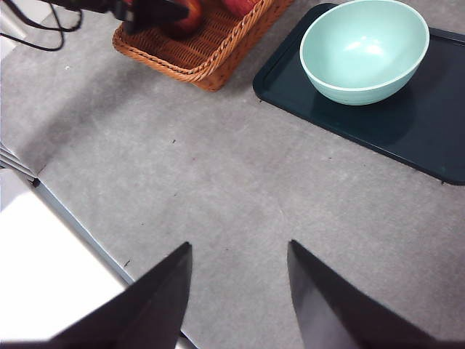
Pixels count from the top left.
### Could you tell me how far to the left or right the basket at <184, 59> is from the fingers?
From here, 8 centimeters to the left.

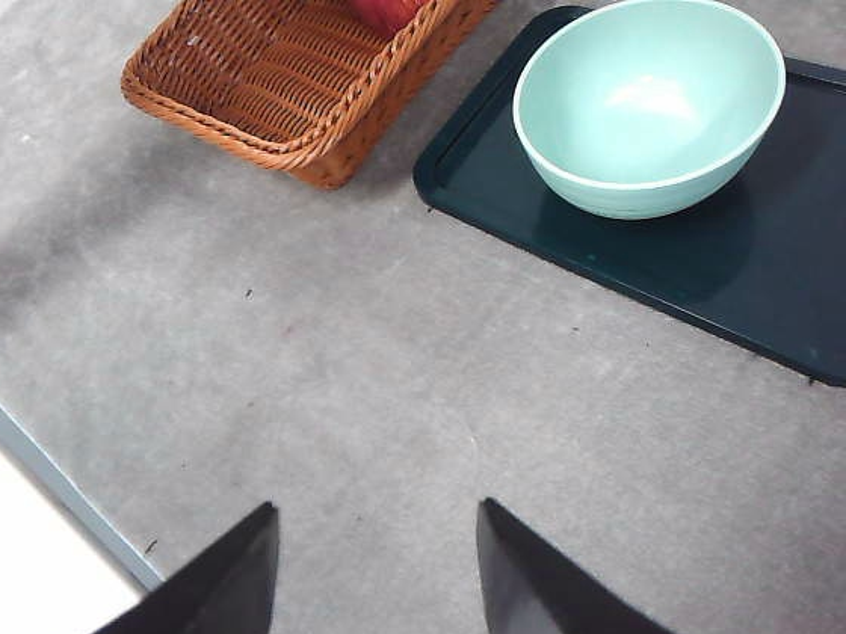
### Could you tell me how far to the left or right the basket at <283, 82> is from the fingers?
From here, 6 centimeters to the left.

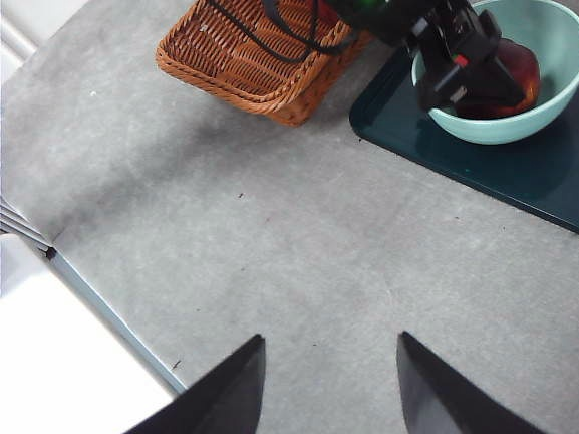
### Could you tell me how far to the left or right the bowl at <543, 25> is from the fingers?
From here, 16 centimeters to the right.

